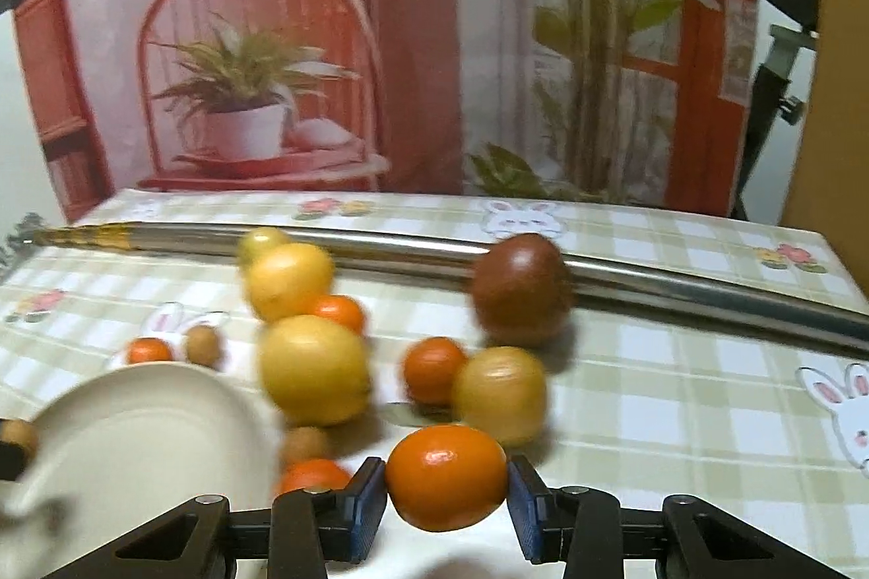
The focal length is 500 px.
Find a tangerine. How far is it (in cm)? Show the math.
Position in the image: (447, 477)
Edges: (439, 425), (456, 530)
Size in the image = √((456 − 439)² + (530 − 425)²) = 106 px
Physical size ≈ 3.0 cm
Depth = focal length × physical size / size in the image = 500 × 3.0 / 106 = 14.2 cm
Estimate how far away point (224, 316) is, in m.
0.330
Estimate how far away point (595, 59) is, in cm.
51.5
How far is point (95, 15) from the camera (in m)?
0.502
